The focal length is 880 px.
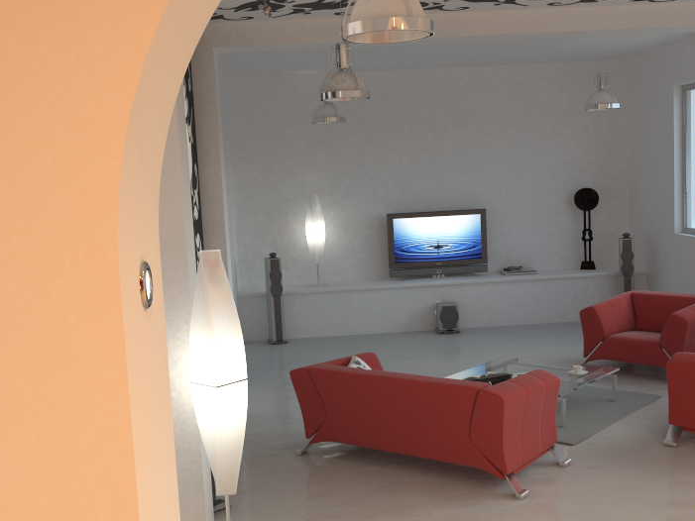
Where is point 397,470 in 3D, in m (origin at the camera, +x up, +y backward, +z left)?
(-1.53, -6.34, -0.36)

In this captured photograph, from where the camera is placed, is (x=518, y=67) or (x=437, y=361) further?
(x=518, y=67)

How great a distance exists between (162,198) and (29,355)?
3415 millimetres

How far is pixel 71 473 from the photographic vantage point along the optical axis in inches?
65.6

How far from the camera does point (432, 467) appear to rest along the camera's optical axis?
6.39 metres

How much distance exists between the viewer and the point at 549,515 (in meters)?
5.40

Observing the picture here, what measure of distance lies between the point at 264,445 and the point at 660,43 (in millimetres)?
6949

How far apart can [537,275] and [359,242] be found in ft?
8.09

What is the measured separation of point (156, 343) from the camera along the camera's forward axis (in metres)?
2.00

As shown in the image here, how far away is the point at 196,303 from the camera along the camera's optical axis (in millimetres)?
4803

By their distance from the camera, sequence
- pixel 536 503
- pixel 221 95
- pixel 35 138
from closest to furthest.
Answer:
pixel 35 138, pixel 536 503, pixel 221 95

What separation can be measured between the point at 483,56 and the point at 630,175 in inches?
115

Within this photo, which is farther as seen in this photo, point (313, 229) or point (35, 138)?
point (313, 229)

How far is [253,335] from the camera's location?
11649 millimetres

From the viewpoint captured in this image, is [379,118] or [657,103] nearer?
[657,103]

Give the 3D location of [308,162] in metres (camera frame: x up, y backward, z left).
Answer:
(1.34, -12.06, 0.53)

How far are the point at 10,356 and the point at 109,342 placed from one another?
0.19 meters

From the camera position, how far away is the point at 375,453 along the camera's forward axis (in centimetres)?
676

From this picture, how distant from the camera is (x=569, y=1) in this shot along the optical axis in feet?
24.5

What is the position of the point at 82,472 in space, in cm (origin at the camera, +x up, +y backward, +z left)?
(-41, -167, 51)

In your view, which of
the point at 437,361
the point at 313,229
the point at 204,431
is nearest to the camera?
the point at 204,431

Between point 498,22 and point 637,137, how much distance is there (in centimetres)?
492

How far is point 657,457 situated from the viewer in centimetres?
636
